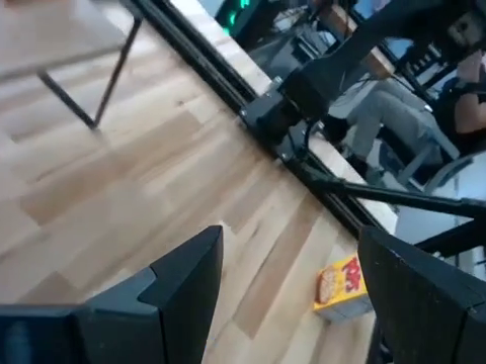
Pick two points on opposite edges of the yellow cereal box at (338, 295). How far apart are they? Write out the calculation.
True size ≈ 8.2 cm
Endpoints: (330, 265), (345, 318)
Size in pixels = √((345 − 330)² + (318 − 265)²) = 55 px
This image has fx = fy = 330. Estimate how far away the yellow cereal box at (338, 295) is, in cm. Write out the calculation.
Distance from the camera = focal length × true size ÷ size in pixels = 330 × 8.2 ÷ 55 = 49.2 cm
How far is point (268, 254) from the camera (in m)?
0.499
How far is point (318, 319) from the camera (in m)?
0.496
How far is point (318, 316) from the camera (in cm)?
49.8
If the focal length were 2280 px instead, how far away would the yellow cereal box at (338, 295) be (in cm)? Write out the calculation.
Distance from the camera = focal length × true size ÷ size in pixels = 2280 × 8.2 ÷ 55 = 339.9 cm
